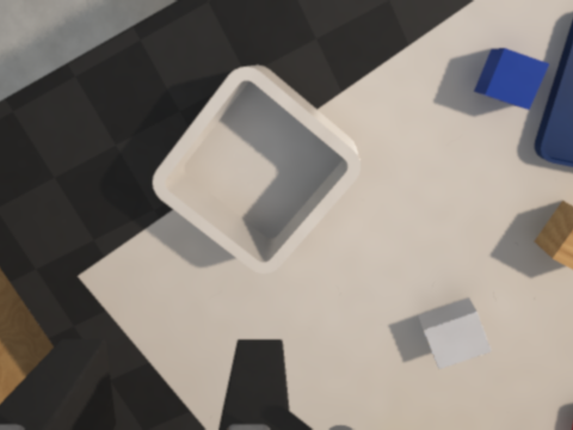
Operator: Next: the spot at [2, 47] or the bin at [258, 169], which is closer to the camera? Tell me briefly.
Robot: the bin at [258, 169]
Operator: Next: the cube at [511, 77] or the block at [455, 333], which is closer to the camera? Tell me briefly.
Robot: the cube
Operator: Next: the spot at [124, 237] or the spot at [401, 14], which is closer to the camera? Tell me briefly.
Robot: the spot at [401, 14]
